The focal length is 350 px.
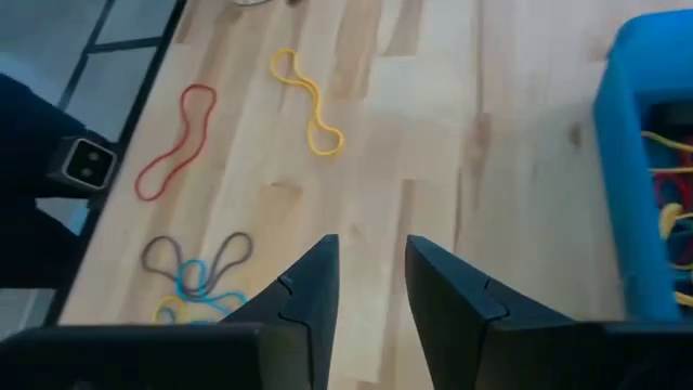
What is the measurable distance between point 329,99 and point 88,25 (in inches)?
100.68

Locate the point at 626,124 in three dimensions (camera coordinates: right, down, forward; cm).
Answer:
(16.4, -4.1, 20.4)

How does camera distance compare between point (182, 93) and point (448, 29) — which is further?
point (182, 93)

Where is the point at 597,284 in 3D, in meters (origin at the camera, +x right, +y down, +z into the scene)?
(0.166, 0.060, 0.230)

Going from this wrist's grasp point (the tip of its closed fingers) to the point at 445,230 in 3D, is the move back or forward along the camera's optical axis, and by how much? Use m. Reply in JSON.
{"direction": "forward", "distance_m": 0.161}

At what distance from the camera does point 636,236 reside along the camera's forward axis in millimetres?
198

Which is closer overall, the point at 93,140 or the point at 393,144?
the point at 393,144

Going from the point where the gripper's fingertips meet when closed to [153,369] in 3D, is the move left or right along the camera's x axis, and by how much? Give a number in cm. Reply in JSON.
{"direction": "left", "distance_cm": 2.9}

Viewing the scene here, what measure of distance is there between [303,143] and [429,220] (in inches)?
5.45

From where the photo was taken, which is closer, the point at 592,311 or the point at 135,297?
the point at 592,311

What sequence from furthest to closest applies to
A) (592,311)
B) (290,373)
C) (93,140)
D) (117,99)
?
(117,99)
(93,140)
(592,311)
(290,373)

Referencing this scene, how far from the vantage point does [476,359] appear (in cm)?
6.3

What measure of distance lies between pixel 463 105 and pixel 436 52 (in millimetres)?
65

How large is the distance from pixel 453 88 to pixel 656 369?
0.999 feet

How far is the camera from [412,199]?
0.286 metres

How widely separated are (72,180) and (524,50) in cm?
44.3

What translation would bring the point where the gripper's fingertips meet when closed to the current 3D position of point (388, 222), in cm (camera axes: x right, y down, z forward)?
(2.5, 0.5, 17.6)

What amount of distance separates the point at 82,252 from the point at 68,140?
0.116 meters

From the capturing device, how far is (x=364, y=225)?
0.951 ft

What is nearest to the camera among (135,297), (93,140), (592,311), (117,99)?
(592,311)

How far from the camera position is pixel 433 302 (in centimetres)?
8.3

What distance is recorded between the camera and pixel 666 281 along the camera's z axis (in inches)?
6.53

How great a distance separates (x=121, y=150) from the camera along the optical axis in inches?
15.70

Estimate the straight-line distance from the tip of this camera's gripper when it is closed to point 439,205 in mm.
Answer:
181

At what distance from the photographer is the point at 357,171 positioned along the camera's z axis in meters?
0.309

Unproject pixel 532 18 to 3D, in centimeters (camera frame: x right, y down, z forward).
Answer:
(16.9, -15.7, 31.5)

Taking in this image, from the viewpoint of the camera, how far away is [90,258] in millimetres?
358
